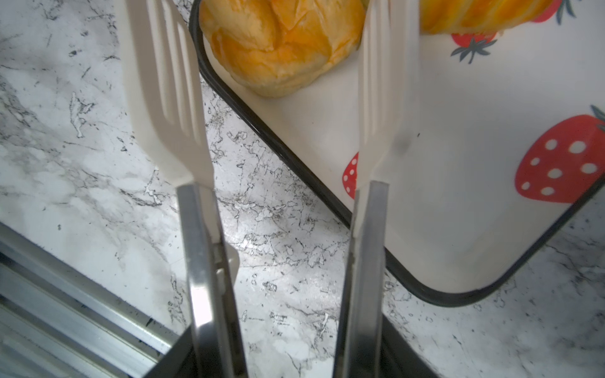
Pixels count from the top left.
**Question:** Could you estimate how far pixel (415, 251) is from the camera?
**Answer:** approx. 6.1 in

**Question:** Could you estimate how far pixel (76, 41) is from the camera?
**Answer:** approx. 6.3 in

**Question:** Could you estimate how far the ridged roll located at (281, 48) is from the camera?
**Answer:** approx. 4.3 in

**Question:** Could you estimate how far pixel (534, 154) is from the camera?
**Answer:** approx. 5.8 in

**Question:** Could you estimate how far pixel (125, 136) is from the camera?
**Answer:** approx. 6.3 in

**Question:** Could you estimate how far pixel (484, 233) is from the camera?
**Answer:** approx. 5.9 in

